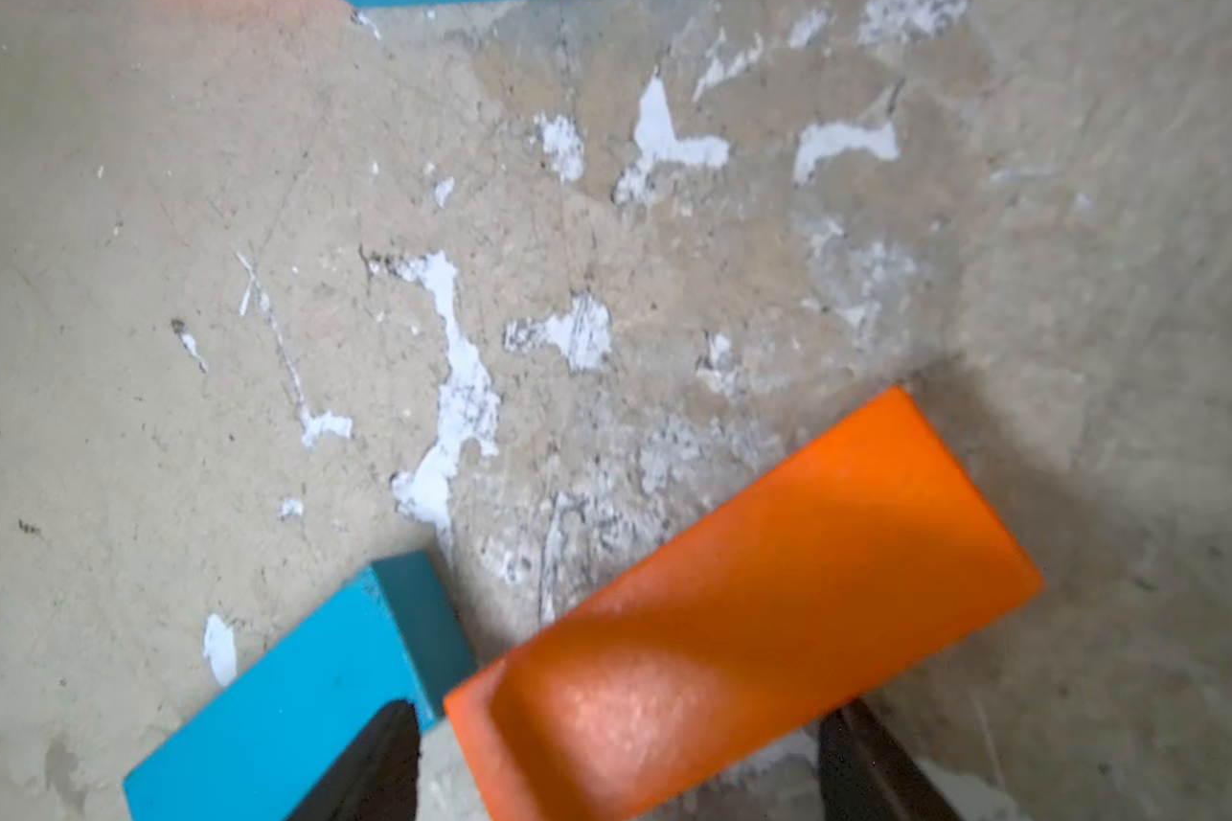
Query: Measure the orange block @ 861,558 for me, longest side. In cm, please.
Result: 8.7 cm
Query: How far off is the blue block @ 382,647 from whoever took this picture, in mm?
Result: 116 mm
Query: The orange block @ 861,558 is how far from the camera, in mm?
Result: 84 mm
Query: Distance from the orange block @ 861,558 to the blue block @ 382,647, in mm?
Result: 84 mm
